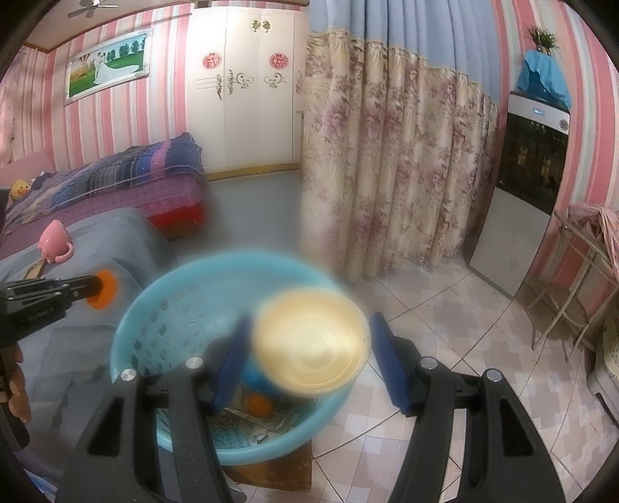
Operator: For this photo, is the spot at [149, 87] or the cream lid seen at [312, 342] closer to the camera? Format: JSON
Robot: {"estimate": "cream lid seen at [312, 342]"}
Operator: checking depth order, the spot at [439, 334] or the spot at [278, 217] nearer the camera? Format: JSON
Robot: {"estimate": "spot at [439, 334]"}
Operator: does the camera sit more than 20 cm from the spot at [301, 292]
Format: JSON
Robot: {"estimate": false}
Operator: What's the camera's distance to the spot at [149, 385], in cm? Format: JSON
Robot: {"estimate_cm": 6.1}
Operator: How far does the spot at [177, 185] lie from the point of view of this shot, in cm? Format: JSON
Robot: {"estimate_cm": 108.4}
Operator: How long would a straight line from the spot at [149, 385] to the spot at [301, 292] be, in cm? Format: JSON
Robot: {"estimate_cm": 8.7}
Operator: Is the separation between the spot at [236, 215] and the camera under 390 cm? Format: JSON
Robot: {"estimate": true}
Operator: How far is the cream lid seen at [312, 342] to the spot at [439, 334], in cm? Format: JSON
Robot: {"estimate_cm": 87.8}
